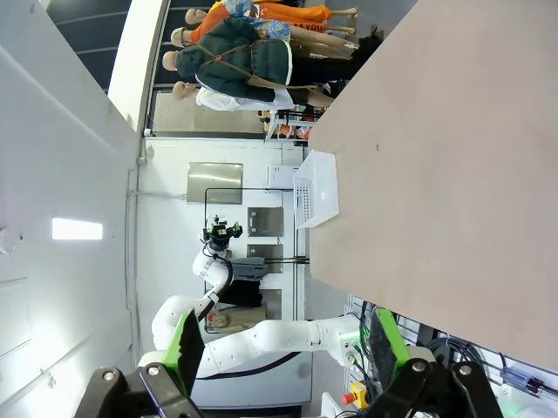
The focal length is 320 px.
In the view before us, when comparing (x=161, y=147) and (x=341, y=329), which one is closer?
(x=341, y=329)

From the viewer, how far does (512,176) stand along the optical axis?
12.55 inches

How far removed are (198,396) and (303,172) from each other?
362.7cm

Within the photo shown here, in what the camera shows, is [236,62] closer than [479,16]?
No

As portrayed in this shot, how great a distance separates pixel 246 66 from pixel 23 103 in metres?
1.439

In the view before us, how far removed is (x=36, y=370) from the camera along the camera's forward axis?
1.433m

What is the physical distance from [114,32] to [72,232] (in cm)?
284.0

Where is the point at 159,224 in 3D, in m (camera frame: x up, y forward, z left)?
(-0.036, 3.903, 1.548)

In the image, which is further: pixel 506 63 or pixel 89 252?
pixel 89 252

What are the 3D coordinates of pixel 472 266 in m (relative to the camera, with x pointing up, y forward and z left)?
(-0.064, 0.393, -0.275)

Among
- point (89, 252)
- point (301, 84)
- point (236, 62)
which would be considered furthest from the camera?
point (89, 252)

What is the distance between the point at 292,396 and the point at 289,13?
14.491ft

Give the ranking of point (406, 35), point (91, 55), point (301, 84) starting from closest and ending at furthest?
point (406, 35) → point (301, 84) → point (91, 55)

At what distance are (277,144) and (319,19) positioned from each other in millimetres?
1958

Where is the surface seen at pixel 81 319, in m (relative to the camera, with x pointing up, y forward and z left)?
(-0.840, 2.269, 1.706)

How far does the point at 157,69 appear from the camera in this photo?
3.966 metres

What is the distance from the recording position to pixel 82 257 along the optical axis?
236.2 cm

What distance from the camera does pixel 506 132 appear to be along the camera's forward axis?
0.323m

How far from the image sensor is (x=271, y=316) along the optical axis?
13.553 ft

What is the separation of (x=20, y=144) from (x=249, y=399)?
3.801 meters

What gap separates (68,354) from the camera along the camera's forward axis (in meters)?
1.930

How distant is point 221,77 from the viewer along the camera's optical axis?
6.087 feet

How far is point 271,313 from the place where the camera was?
413.2cm
